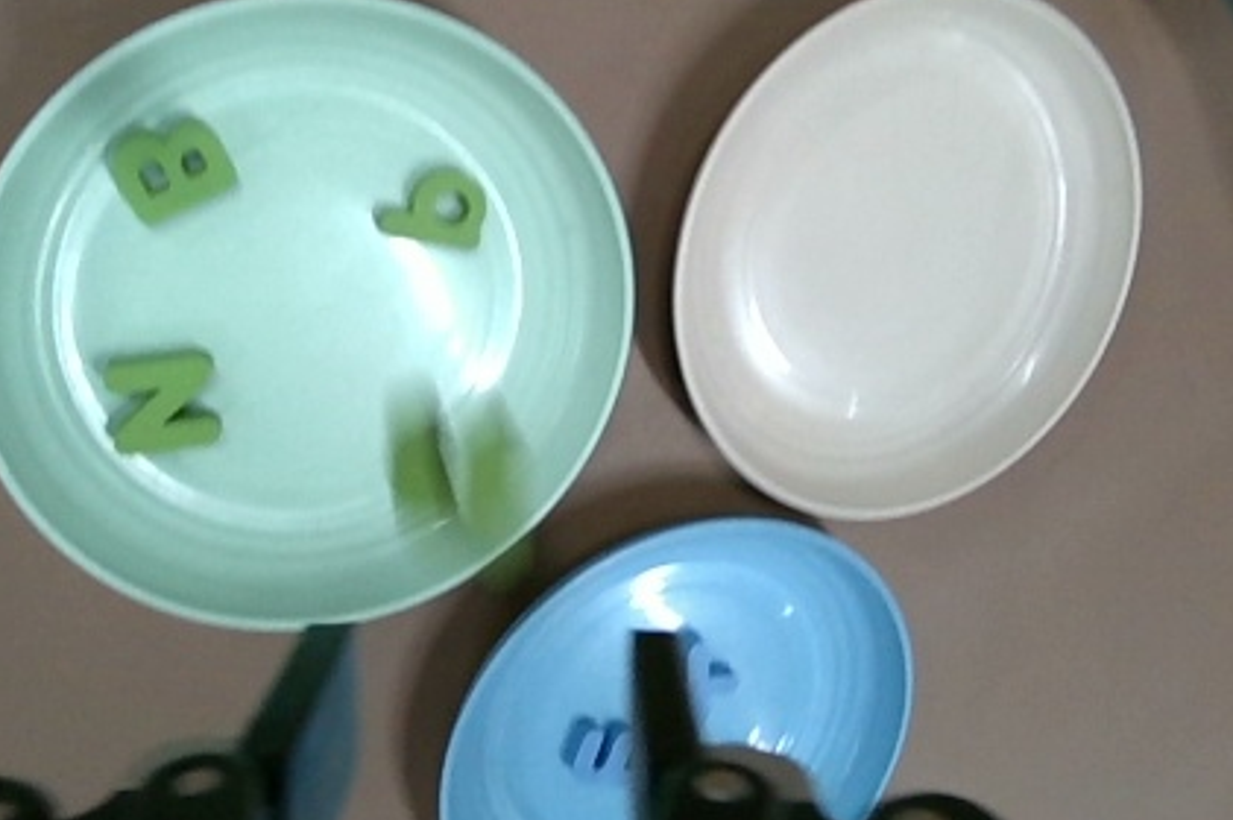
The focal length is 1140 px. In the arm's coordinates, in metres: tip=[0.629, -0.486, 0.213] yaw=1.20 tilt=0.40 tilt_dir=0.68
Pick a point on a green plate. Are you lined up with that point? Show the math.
Green plate: pixel (297, 326)
Where the gripper would land: (297, 324)
Gap right in the picture ≈ 0.000 m
Gap up in the picture ≈ -0.001 m
Picture right, in the arm's axes = (cos(yaw), sin(yaw)) = (cos(1.20), sin(1.20)) = (0.362, 0.932)
Picture up, in the arm's axes = (-sin(yaw), cos(yaw)) = (-0.932, 0.362)
Move = gap right * picture right + gap up * picture up = 0.000 * (0.362, 0.932) + (-0.001) * (-0.932, 0.362) = (0.001, 0.000) m
New position = tip + move = (0.629, -0.486) + (0.001, 0.000) = (0.630, -0.486) m
Distance to move = sqrt(0.001^2 + 0.000^2) = 0.001 m
Lined up (within 0.02 m)? 0.001 < 0.02, so yes
